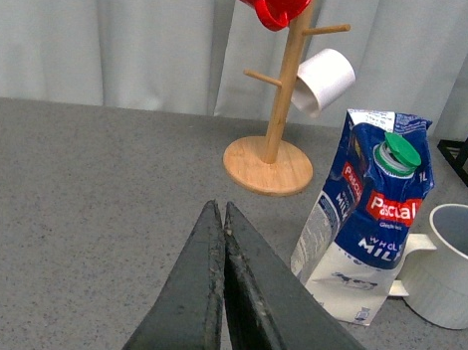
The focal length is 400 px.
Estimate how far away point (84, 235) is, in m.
0.458
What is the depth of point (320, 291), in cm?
36.6
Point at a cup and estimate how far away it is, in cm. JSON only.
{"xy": [325, 75], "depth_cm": 49.8}
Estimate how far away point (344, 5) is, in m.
0.572
